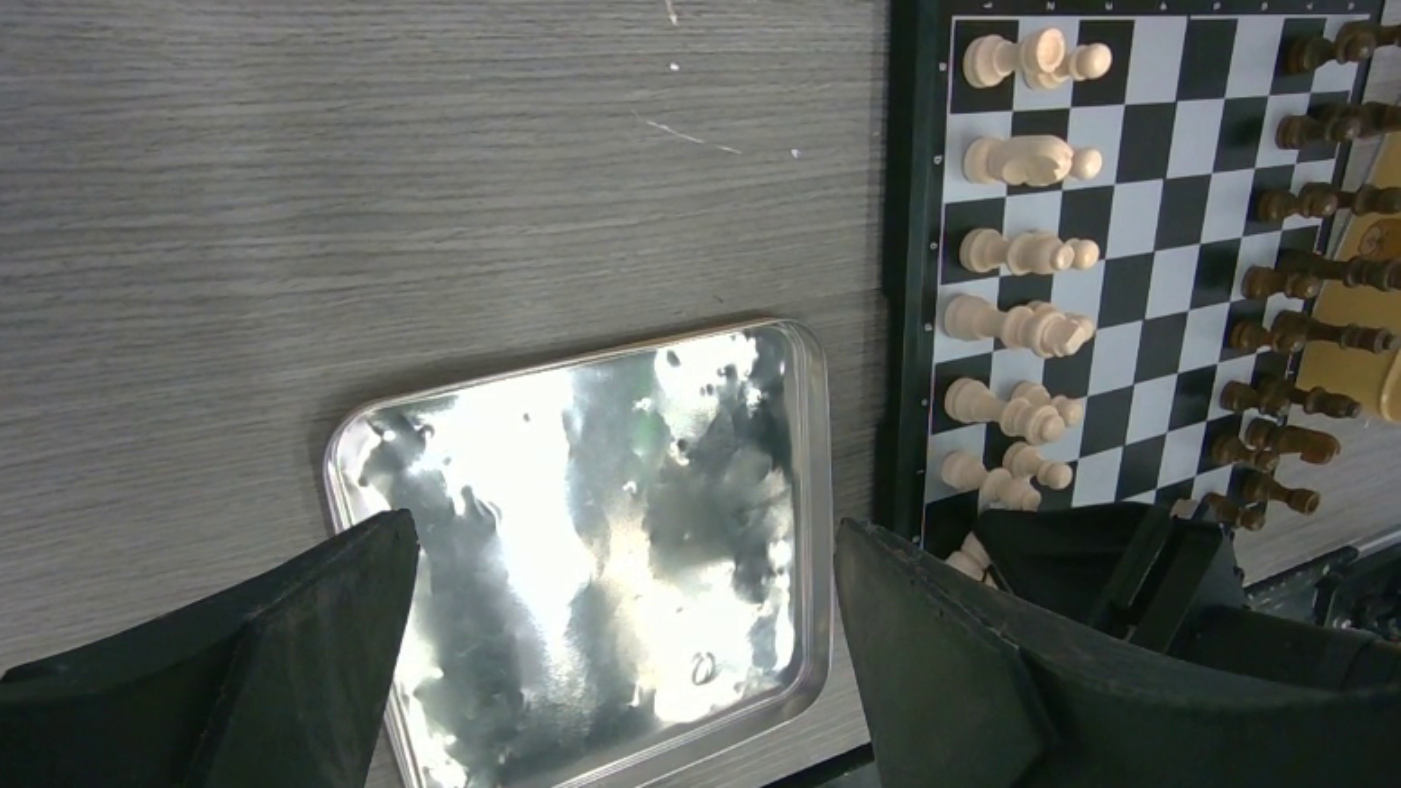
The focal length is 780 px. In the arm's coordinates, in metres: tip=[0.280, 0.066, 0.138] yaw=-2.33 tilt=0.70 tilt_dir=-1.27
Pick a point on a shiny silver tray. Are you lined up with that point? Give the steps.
Shiny silver tray: pixel (612, 485)
Going straight down, the gripper lands at: (481, 396)
Gap right in the picture ≈ 0.047 m
Gap up in the picture ≈ -0.038 m
Picture right, in the arm's axes = (cos(yaw), sin(yaw)) = (cos(-2.33), sin(-2.33)) = (-0.688, -0.725)
Picture up, in the arm's axes = (-sin(yaw), cos(yaw)) = (0.725, -0.688)
Move = gap right * picture right + gap up * picture up = 0.047 * (-0.688, -0.725) + (-0.038) * (0.725, -0.688) = (-0.060, -0.008) m
Target = tip + move = (0.280, 0.066) + (-0.060, -0.008) = (0.220, 0.058) m
Distance to move = sqrt((-0.060)^2 + (-0.008)^2) = 0.061 m
Lined up (within 0.02 m)? 0.061 >= 0.02, so no
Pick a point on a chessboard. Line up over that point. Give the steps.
Chessboard: pixel (1185, 107)
Going straight down, the gripper lands at: (481, 396)
Gap right in the picture ≈ 0.307 m
Gap up in the picture ≈ 0.107 m
Picture right, in the arm's axes = (cos(yaw), sin(yaw)) = (cos(-2.33), sin(-2.33)) = (-0.688, -0.725)
Picture up, in the arm's axes = (-sin(yaw), cos(yaw)) = (0.725, -0.688)
Move = gap right * picture right + gap up * picture up = 0.307 * (-0.688, -0.725) + 0.107 * (0.725, -0.688) = (-0.134, -0.296) m
Target = tip + move = (0.280, 0.066) + (-0.134, -0.296) = (0.146, -0.230) m
Distance to move = sqrt((-0.134)^2 + (-0.296)^2) = 0.325 m
Lined up already (within 0.02 m)? 0.325 >= 0.02, so no
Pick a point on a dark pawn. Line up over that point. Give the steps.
Dark pawn: pixel (1286, 440)
Going straight down, the gripper lands at: (481, 396)
Gap right in the picture ≈ 0.418 m
Gap up in the picture ≈ -0.053 m
Picture right, in the arm's axes = (cos(yaw), sin(yaw)) = (cos(-2.33), sin(-2.33)) = (-0.688, -0.725)
Picture up, in the arm's axes = (-sin(yaw), cos(yaw)) = (0.725, -0.688)
Move = gap right * picture right + gap up * picture up = 0.418 * (-0.688, -0.725) + (-0.053) * (0.725, -0.688) = (-0.326, -0.267) m
Target = tip + move = (0.280, 0.066) + (-0.326, -0.267) = (-0.046, -0.201) m
Distance to move = sqrt((-0.326)^2 + (-0.267)^2) = 0.421 m
Lined up already (within 0.02 m)? 0.421 >= 0.02, so no
